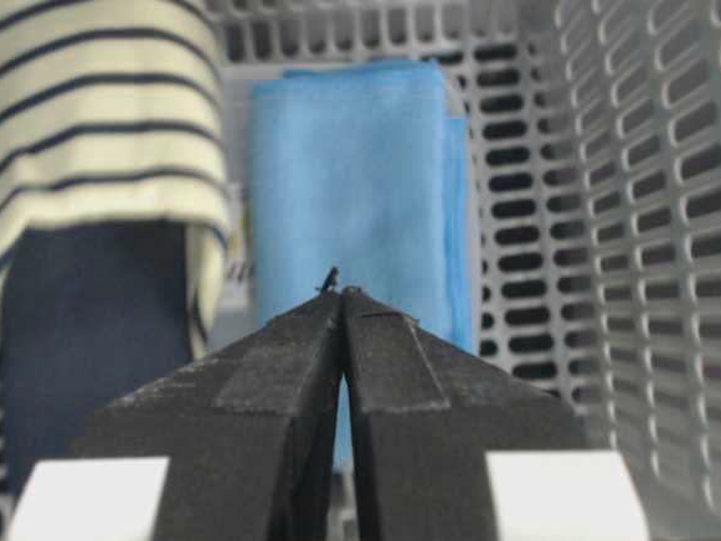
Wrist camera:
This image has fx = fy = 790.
Input: Which is closer to where the photo was taken from, point column 617, row 376 or the blue cloth near column 354, row 191? Answer in JSON.
Output: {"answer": "blue cloth near column 354, row 191"}
Input: How far into the scene is point column 534, row 236, counting from the camera in m? Answer in JSON.
Output: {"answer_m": 0.436}
Input: Measured from the camera, is point column 637, row 276 farther than point column 261, row 102? Answer in JSON.
Output: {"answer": true}
Input: I want to know how far point column 72, row 416 is from the camera. [m] Answer in JSON.
Output: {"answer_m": 0.315}
Input: How far does the camera sit from point column 195, row 274 in m? Answer in JSON.
Output: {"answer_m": 0.318}
